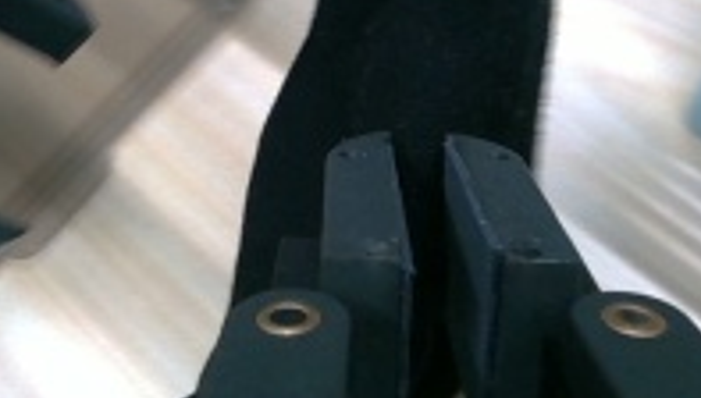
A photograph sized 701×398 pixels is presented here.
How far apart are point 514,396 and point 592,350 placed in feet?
0.048

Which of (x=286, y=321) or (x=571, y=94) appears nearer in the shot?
(x=286, y=321)

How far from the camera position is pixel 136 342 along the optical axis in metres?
0.232

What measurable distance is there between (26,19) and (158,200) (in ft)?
0.225

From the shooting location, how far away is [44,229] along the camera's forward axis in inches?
9.67

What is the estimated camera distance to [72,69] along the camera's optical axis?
10.37 inches

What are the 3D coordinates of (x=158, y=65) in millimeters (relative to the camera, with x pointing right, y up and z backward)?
(-65, 46, -260)

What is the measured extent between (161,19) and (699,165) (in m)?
0.181

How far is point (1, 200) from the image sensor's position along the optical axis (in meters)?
0.250

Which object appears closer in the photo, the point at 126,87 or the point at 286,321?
the point at 286,321

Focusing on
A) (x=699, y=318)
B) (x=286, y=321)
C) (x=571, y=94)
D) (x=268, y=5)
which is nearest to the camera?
(x=286, y=321)

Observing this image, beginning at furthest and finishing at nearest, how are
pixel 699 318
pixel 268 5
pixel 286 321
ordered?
pixel 268 5 → pixel 699 318 → pixel 286 321

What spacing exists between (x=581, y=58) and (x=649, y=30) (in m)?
0.024

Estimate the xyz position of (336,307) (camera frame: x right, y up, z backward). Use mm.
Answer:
(-1, -10, -72)

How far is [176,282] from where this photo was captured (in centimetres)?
23.7

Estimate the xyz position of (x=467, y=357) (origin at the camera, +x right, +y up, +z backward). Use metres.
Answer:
(0.013, -0.017, -0.087)

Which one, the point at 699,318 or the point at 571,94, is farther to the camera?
the point at 571,94

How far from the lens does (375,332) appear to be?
7.8cm

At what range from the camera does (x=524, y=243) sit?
0.078 metres

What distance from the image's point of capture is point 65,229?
24.6cm

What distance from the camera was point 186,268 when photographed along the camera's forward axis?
9.36 inches

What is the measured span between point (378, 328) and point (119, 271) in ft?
0.584

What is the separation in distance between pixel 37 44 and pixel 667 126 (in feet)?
0.615
